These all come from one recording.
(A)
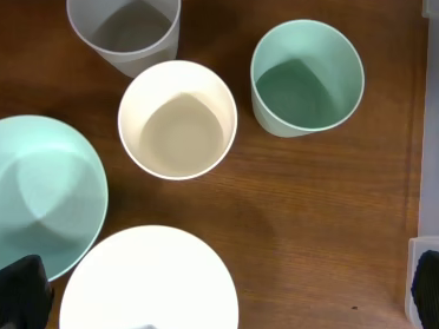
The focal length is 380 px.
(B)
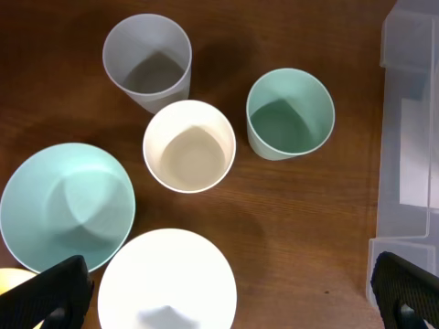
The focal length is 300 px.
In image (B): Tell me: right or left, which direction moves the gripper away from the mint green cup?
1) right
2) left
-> 2
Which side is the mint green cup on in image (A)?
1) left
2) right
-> 2
